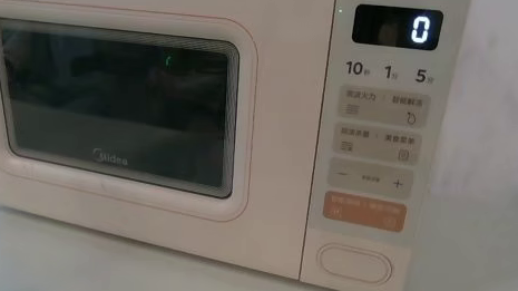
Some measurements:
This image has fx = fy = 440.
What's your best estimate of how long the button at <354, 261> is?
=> Looks like 0.057 meters.
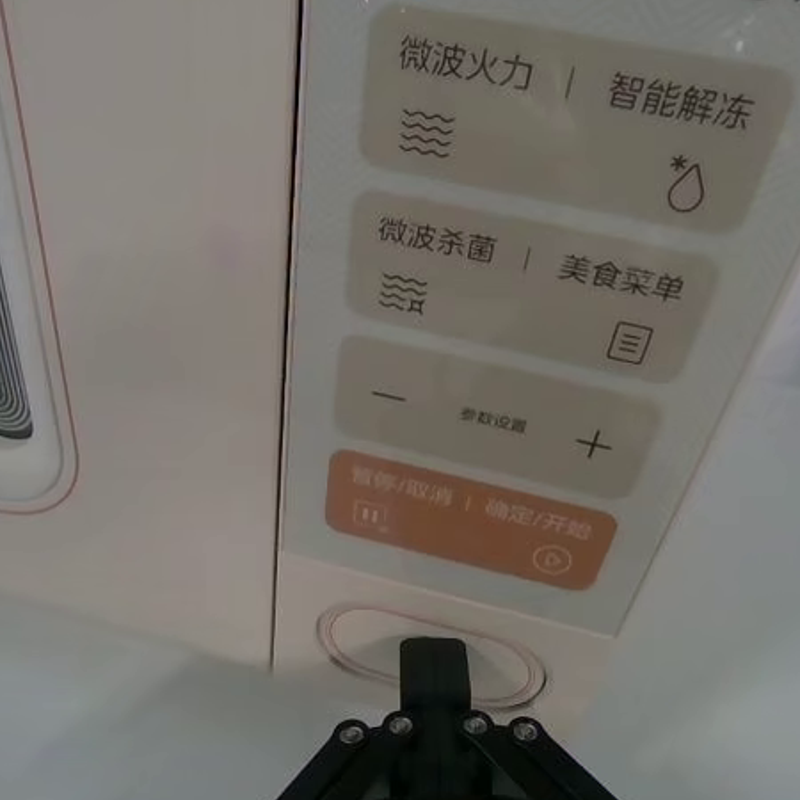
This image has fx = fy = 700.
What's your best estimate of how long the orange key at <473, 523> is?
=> Looks like 0.058 meters.
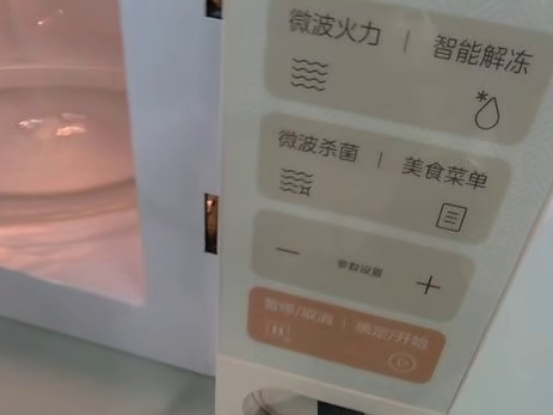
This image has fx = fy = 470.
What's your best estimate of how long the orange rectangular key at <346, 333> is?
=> Looks like 0.059 meters.
